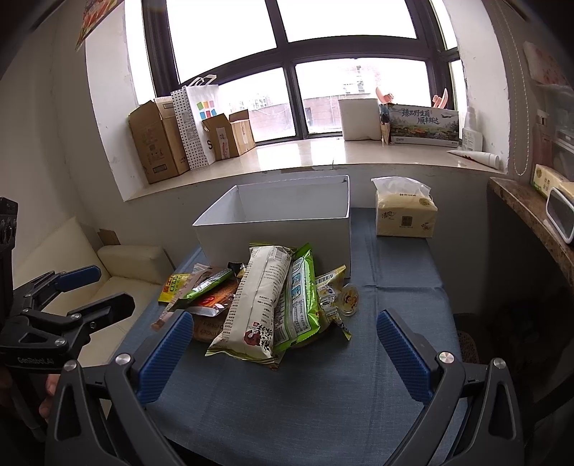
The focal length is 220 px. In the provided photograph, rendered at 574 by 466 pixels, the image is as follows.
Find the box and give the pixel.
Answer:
(287, 218)

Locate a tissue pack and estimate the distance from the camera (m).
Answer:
(405, 214), 0.402 m

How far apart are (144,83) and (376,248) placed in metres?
1.396

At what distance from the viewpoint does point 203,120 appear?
0.817 meters

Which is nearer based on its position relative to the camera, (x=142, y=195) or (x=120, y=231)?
(x=142, y=195)

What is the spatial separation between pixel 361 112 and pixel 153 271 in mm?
1124

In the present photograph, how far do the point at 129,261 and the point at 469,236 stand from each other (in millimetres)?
1413

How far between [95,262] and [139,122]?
0.869 meters

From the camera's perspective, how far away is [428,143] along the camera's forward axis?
0.637 metres

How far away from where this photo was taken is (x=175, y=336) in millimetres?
89

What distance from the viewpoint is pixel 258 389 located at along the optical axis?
24.1 centimetres

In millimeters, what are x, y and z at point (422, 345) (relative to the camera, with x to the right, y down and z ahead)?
(58, 40, 72)

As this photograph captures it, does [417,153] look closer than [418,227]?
No

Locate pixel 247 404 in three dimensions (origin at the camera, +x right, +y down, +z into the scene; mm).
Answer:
(-45, 197, 224)

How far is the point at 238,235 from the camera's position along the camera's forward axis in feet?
1.258

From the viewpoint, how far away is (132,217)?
85.8cm

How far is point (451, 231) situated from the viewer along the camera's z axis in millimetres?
517

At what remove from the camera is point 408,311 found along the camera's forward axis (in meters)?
0.286

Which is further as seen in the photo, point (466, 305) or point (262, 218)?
point (466, 305)

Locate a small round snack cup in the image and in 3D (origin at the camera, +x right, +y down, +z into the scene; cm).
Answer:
(349, 297), at (9.8, 7.3, 30.8)
